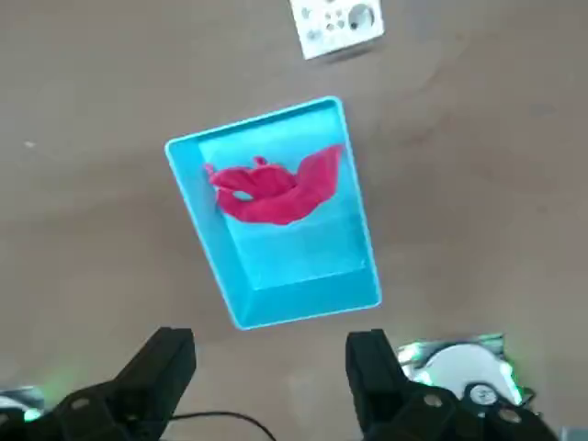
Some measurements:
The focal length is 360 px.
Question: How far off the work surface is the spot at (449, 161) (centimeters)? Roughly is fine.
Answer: Relative to the work surface, the height of the spot at (449, 161) is 0 centimeters.

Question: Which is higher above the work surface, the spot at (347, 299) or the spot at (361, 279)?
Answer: The one that's higher is the spot at (347, 299).

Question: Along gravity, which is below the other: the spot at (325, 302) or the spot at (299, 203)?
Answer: Of the spot at (325, 302) and the spot at (299, 203), the spot at (299, 203) is lower.

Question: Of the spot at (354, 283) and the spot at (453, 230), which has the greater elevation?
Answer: Of the spot at (354, 283) and the spot at (453, 230), the spot at (354, 283) is higher.

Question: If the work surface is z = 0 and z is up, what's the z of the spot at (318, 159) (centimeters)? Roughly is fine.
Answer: Measured up from the work surface, the spot at (318, 159) is at 3 centimeters.

